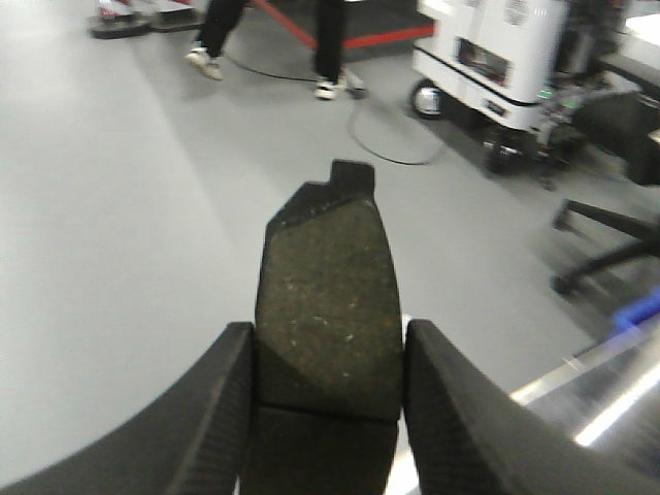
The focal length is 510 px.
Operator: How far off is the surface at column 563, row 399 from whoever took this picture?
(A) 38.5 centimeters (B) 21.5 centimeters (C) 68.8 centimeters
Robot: A
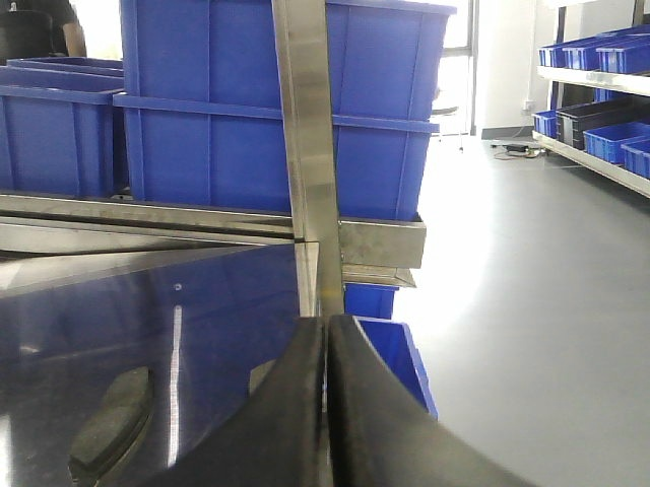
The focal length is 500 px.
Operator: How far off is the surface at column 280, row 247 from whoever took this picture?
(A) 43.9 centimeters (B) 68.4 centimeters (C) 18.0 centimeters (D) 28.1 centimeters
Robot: B
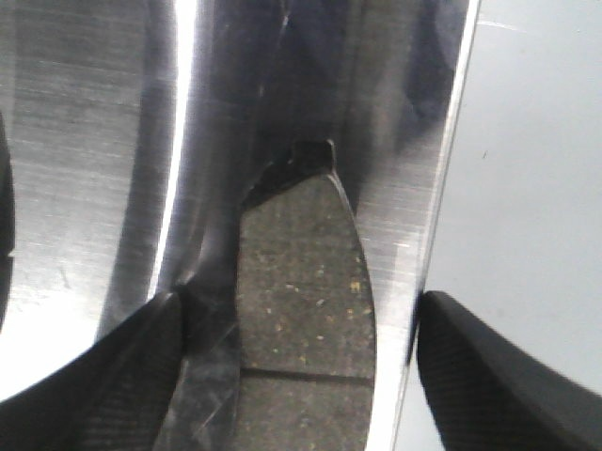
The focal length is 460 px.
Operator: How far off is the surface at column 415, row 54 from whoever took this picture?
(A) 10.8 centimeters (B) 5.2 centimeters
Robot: A
